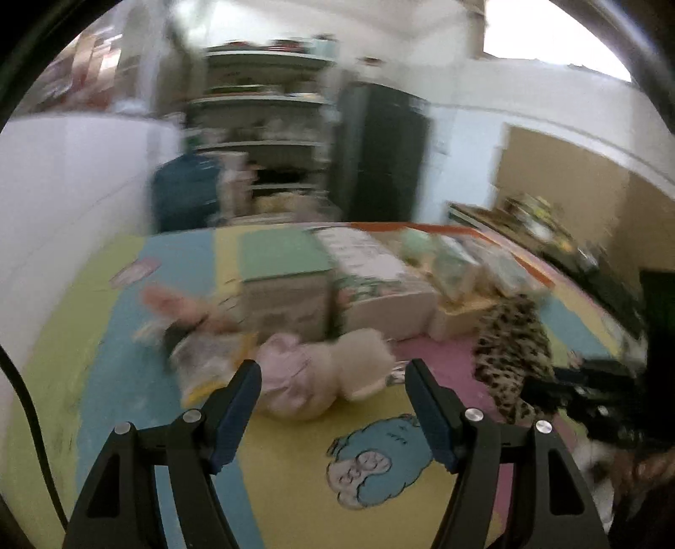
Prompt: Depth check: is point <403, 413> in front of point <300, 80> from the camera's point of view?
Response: yep

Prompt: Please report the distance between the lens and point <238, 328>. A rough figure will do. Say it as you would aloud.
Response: seventeen centimetres

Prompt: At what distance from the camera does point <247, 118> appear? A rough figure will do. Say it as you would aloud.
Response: one hundred sixty-one centimetres

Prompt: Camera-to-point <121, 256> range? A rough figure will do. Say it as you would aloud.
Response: thirty centimetres

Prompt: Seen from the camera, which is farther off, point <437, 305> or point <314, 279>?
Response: point <437, 305>

